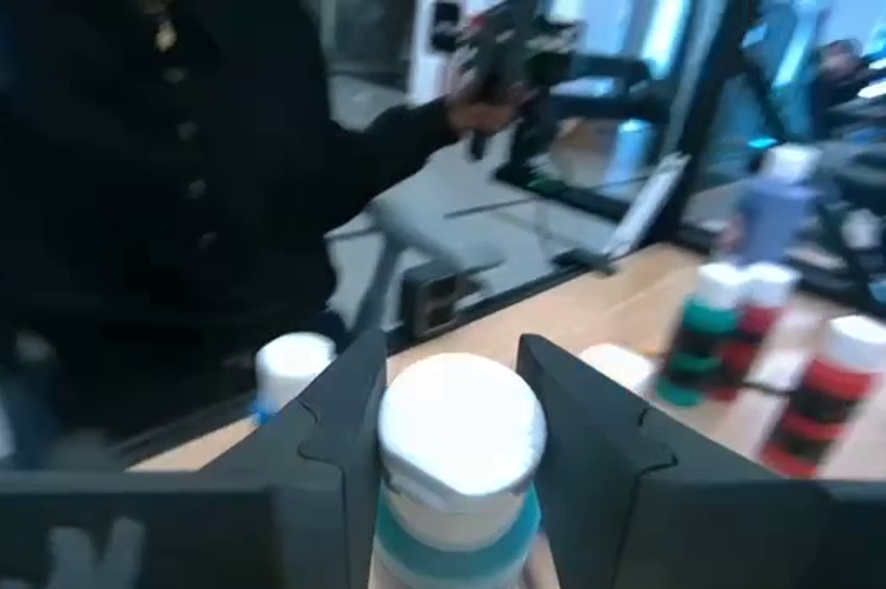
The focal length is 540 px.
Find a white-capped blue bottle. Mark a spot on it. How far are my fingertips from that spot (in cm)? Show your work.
Where the fingertips would meet: at (464, 393), depth ≈ 10.9 cm
White-capped blue bottle: at (780, 192), depth ≈ 41.4 cm
Ahead = object depth - fingertip depth = 41.4 - 10.9 = 30.5 cm
Right of the fingertips ≈ 27.4 cm
Down from the fingertips ≈ -10.3 cm
Distance = √(ahead² + right² + down²) = √(30.5² + 27.4² + (-10.3)²) = 42.3 cm
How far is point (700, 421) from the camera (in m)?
0.367
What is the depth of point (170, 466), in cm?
28.0
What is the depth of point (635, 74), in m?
0.836
